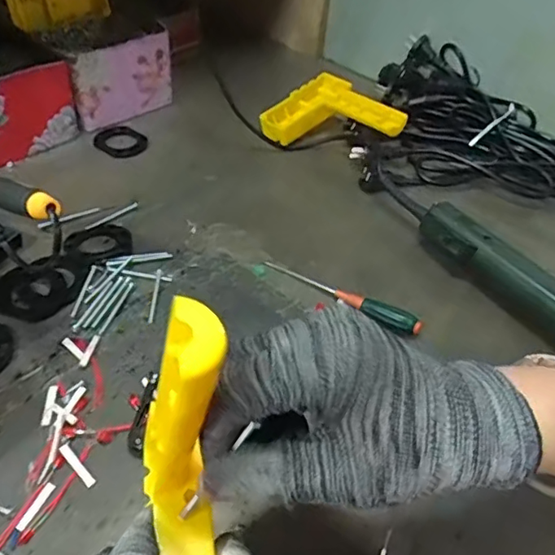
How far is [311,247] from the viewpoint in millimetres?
521

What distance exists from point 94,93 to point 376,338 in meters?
0.525

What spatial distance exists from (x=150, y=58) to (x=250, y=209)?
23.7cm

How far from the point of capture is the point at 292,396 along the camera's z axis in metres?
0.202

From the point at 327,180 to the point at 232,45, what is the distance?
452 mm

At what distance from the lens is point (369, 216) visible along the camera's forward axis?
566 millimetres

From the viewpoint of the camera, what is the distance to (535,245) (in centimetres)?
55.6

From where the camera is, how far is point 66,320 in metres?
0.436

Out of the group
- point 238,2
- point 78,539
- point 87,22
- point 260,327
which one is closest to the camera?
point 78,539

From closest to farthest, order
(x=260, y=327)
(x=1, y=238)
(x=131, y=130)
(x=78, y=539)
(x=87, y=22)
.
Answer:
(x=78, y=539)
(x=1, y=238)
(x=260, y=327)
(x=131, y=130)
(x=87, y=22)

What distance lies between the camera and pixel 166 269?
48.4 centimetres

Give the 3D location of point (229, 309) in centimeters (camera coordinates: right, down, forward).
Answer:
(-4.0, 2.7, 46.0)

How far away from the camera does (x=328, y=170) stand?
62.2 centimetres

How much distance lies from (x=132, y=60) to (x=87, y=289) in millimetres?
309

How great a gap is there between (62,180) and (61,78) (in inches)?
4.15

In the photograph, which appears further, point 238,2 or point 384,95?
point 238,2

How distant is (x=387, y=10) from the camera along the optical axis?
76.4cm

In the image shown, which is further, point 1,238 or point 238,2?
point 238,2

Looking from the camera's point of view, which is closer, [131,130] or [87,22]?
[131,130]

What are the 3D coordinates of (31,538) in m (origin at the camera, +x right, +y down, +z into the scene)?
(-0.143, 0.152, 0.320)

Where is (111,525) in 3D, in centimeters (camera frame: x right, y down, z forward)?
(-10.0, 14.9, 33.0)

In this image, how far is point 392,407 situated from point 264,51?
2.651 feet

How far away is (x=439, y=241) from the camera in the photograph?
1.679 feet
